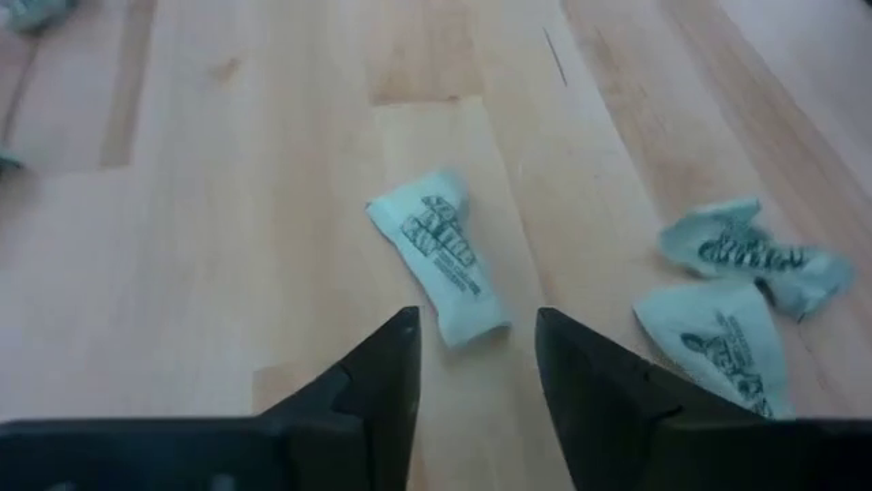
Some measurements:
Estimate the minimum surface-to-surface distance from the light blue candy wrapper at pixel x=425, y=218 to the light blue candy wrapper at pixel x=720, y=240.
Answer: 5.8 cm
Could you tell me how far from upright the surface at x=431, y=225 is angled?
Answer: 74 degrees
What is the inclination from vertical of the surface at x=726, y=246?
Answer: 72 degrees
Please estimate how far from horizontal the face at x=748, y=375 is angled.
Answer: 8 degrees
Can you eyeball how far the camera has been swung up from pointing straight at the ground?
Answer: 27 degrees
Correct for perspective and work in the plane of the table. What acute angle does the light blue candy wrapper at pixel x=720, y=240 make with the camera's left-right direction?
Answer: 31 degrees
